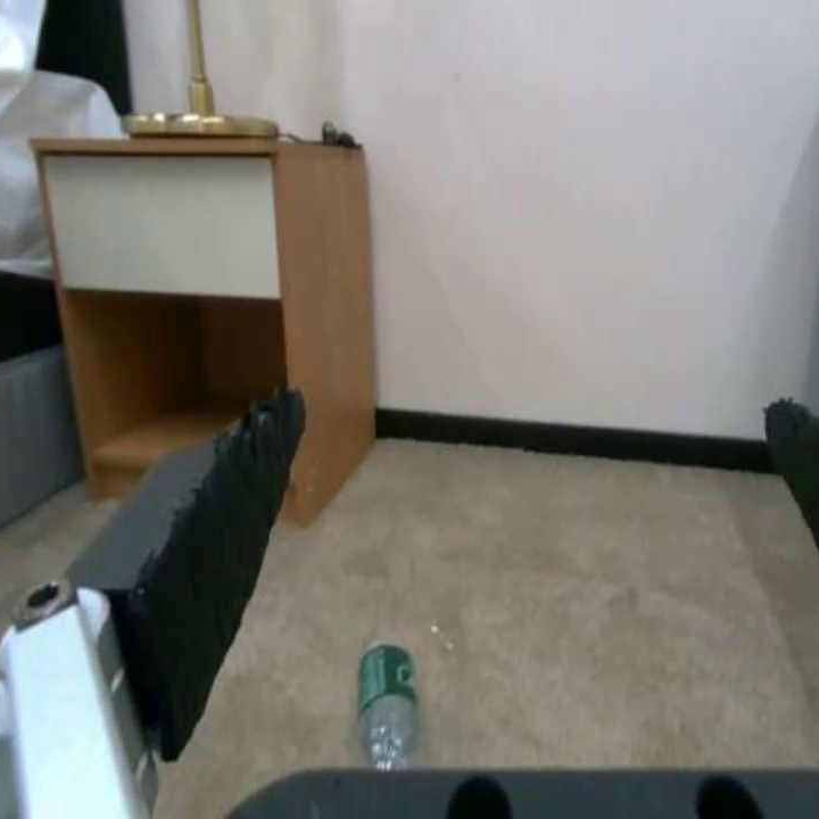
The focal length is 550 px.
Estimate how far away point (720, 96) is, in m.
0.94
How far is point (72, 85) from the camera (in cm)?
99.1
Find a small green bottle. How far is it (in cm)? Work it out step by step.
Location: (387, 696)
Edge pixels: (357, 706), (416, 706)
Size in pixels = 416 - 357 = 59 px
Actual size: about 5.5 cm
Distance from the camera = focal length * actual size / size in pixels = 550 * 5.5 / 59 = 51.3 cm
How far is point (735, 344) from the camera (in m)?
1.02
